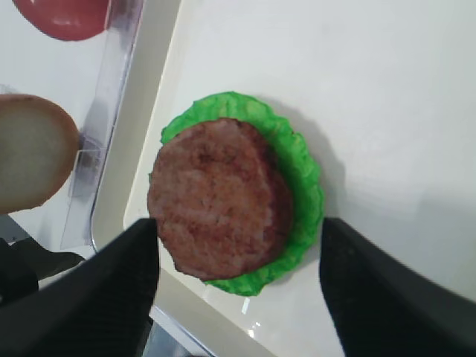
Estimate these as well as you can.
Taken left-right from the claw, the patty is located 9 mm left.
The fingertips would draw level with the patty after a forward move of 61 mm.
To center the tomato slice on the tool axis, the gripper moves 114 mm left and 69 mm up.
The along-axis distance from the fingertips to the tomato slice works out to 160 mm.
